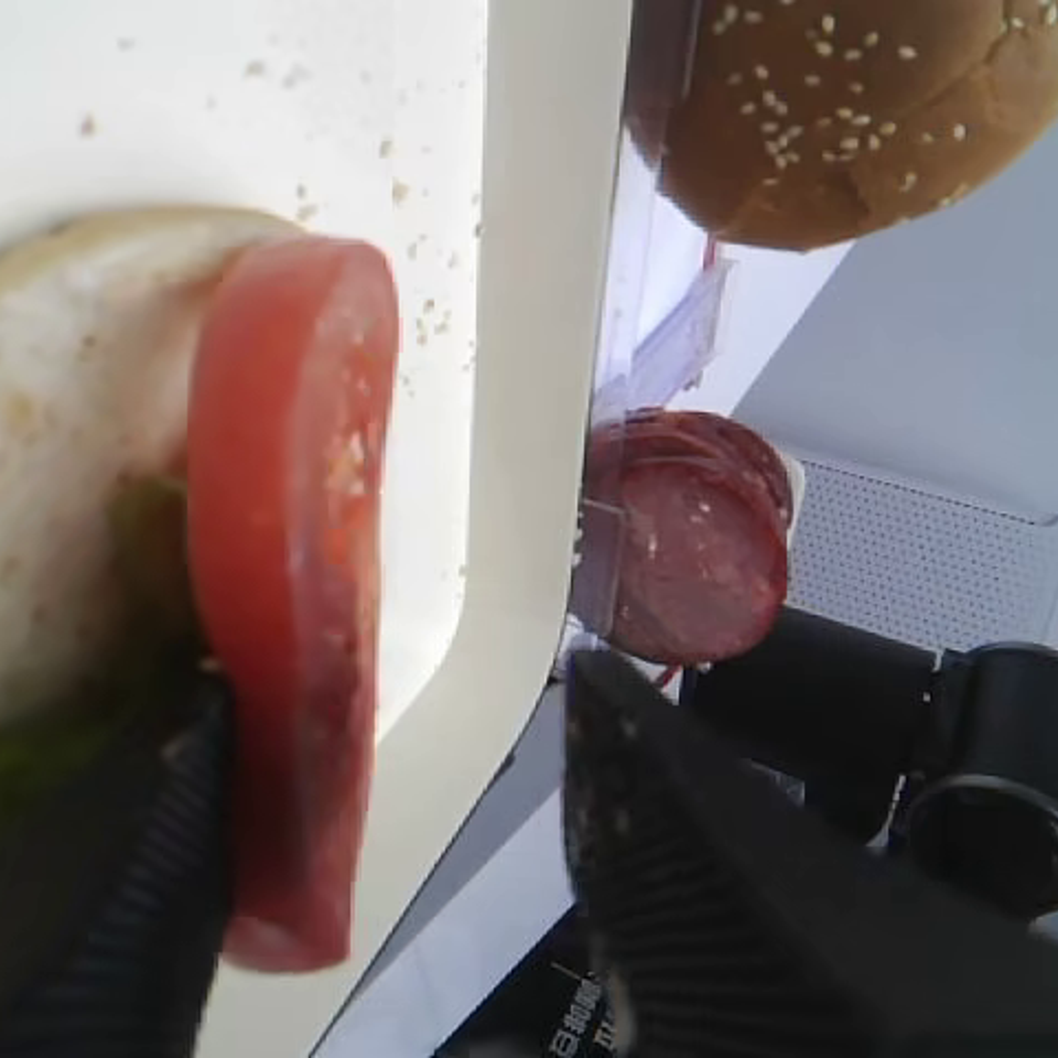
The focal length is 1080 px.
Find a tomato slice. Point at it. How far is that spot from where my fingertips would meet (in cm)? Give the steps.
Where the fingertips would meet: at (410, 726), depth ≈ 12.1 cm
Tomato slice: at (298, 342), depth ≈ 10.7 cm
Ahead = object depth - fingertip depth = 10.7 - 12.1 = -1.4 cm
Right of the fingertips ≈ -1.1 cm
Down from the fingertips ≈ -4.1 cm
Total distance = √(ahead² + right² + down²) = √((-1.4)² + (-1.1)² + (-4.1)²) = 4.5 cm
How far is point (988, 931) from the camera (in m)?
0.065
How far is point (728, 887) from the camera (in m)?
0.071
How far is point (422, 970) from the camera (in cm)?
47.7
